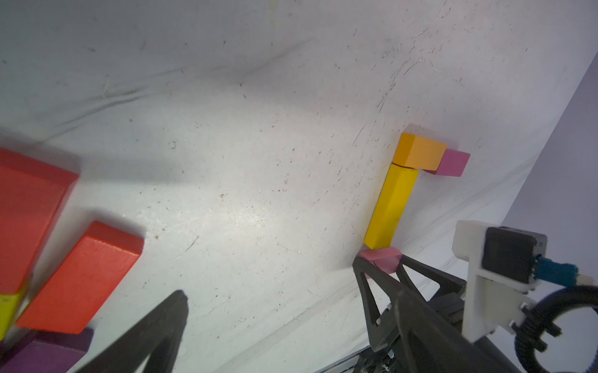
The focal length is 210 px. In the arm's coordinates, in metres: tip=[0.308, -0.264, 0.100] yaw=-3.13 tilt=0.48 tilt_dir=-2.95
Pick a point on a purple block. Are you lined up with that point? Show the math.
Purple block: at (46, 351)
Going straight down, the gripper lands at: (245, 216)
Gap right in the image ≈ -0.123 m
Gap up in the image ≈ -0.045 m
Image right, in the arm's axes = (cos(yaw), sin(yaw)) = (cos(-3.13), sin(-3.13)) = (-1.000, -0.012)
Image up, in the arm's axes = (-sin(yaw), cos(yaw)) = (0.012, -1.000)
Move = gap right × image right + gap up × image up = -0.123 × (-1.000, -0.012) + (-0.045) × (0.012, -1.000) = (0.122, 0.046) m
Target = tip + move = (0.308, -0.264) + (0.122, 0.046) = (0.430, -0.218) m
Distance to move = √(0.122² + 0.046²) = 0.130 m
Lined up (within 0.02 m)? 0.130 ≥ 0.02, so no
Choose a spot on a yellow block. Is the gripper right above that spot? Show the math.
Yellow block: at (401, 176)
Going straight down, the gripper lands at: (245, 216)
Gap right in the image ≈ 0.154 m
Gap up in the image ≈ 0.008 m
Image right, in the arm's axes = (cos(yaw), sin(yaw)) = (cos(-3.13), sin(-3.13)) = (-1.000, -0.012)
Image up, in the arm's axes = (-sin(yaw), cos(yaw)) = (0.012, -1.000)
Move = gap right × image right + gap up × image up = 0.154 × (-1.000, -0.012) + 0.008 × (0.012, -1.000) = (-0.154, -0.010) m
Target = tip + move = (0.308, -0.264) + (-0.154, -0.010) = (0.154, -0.274) m
Distance to move = √((-0.154)² + (-0.010)²) = 0.154 m
Lined up (within 0.02 m)? 0.154 ≥ 0.02, so no
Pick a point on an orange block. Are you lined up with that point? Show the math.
Orange block: at (84, 281)
Going straight down, the gripper lands at: (245, 216)
Gap right in the image ≈ -0.094 m
Gap up in the image ≈ -0.007 m
Image right, in the arm's axes = (cos(yaw), sin(yaw)) = (cos(-3.13), sin(-3.13)) = (-1.000, -0.012)
Image up, in the arm's axes = (-sin(yaw), cos(yaw)) = (0.012, -1.000)
Move = gap right × image right + gap up × image up = -0.094 × (-1.000, -0.012) + (-0.007) × (0.012, -1.000) = (0.094, 0.008) m
Target = tip + move = (0.308, -0.264) + (0.094, 0.008) = (0.402, -0.256) m
Distance to move = √(0.094² + 0.008²) = 0.094 m
Lined up (within 0.02 m)? 0.094 ≥ 0.02, so no
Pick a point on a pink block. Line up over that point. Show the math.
Pink block: at (453, 162)
Going straight down, the gripper lands at: (245, 216)
Gap right in the image ≈ 0.243 m
Gap up in the image ≈ 0.010 m
Image right, in the arm's axes = (cos(yaw), sin(yaw)) = (cos(-3.13), sin(-3.13)) = (-1.000, -0.012)
Image up, in the arm's axes = (-sin(yaw), cos(yaw)) = (0.012, -1.000)
Move = gap right × image right + gap up × image up = 0.243 × (-1.000, -0.012) + 0.010 × (0.012, -1.000) = (-0.243, -0.013) m
Target = tip + move = (0.308, -0.264) + (-0.243, -0.013) = (0.065, -0.277) m
Distance to move = √((-0.243)² + (-0.013)²) = 0.243 m
Lined up already (within 0.02 m)? 0.243 ≥ 0.02, so no
